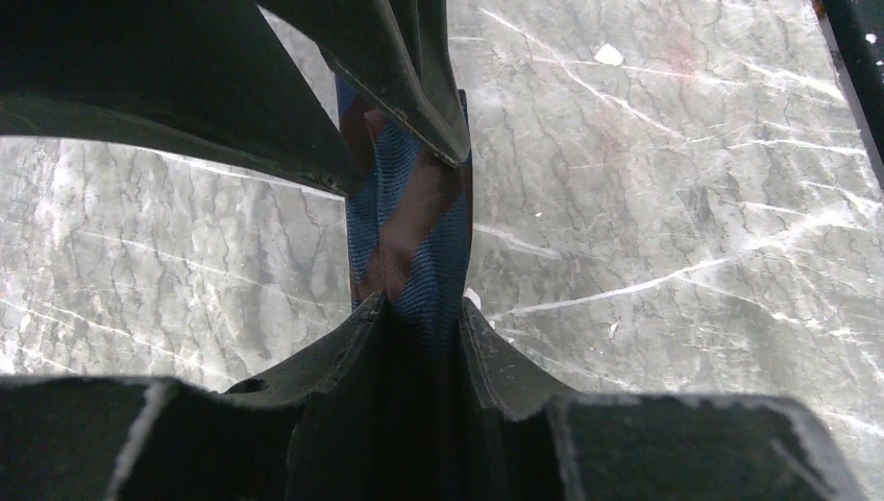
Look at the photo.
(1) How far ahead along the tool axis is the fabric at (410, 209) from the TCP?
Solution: 0.024 m ahead.
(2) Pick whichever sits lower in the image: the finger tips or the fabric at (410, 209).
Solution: The finger tips are lower in the image.
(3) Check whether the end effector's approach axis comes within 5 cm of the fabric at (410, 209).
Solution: Yes.
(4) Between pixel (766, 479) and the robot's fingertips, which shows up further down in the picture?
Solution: In the picture, pixel (766, 479) appears further down.
